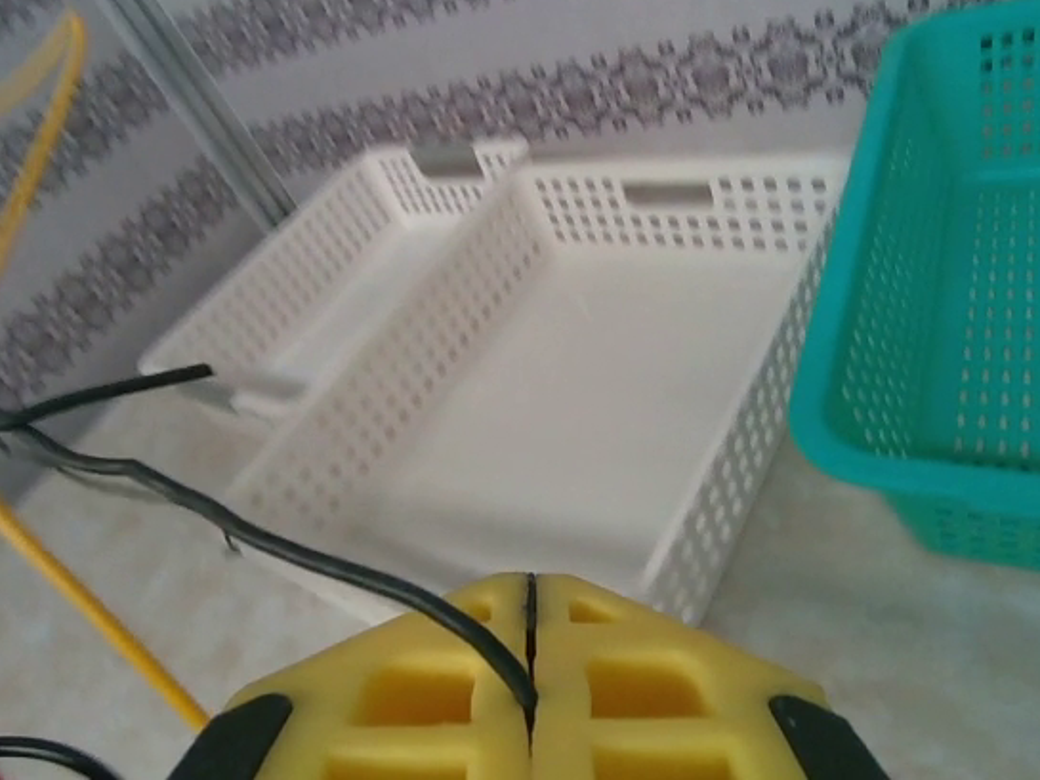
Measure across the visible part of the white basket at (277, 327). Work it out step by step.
Real size ≈ 29.8 cm
Edge pixels: (203, 399), (470, 146)
Apparent size = √((470 − 203)² + (399 − 146)²) = 368 px
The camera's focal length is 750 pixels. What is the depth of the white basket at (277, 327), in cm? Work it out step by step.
Depth = focal length × real size / apparent size = 750 × 29.8 / 368 = 60.7 cm
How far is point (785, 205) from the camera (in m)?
0.46
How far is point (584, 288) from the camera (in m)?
0.56
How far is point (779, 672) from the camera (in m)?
0.07
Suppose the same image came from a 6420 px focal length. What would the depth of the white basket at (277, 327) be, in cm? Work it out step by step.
Depth = focal length × real size / apparent size = 6420 × 29.8 / 368 = 519.9 cm
